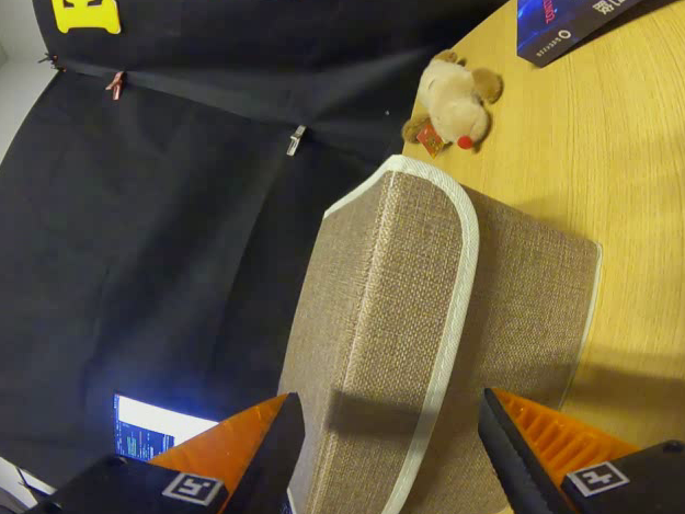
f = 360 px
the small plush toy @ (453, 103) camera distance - 43.1 centimeters.
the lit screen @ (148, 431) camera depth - 80.0 centimeters.
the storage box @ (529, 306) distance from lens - 20.3 centimeters.
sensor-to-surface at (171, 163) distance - 105.8 centimeters.
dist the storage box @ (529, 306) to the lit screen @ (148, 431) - 105.3 centimeters.
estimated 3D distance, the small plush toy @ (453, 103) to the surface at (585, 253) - 32.2 centimeters.
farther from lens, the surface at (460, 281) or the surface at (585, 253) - The surface at (585, 253).
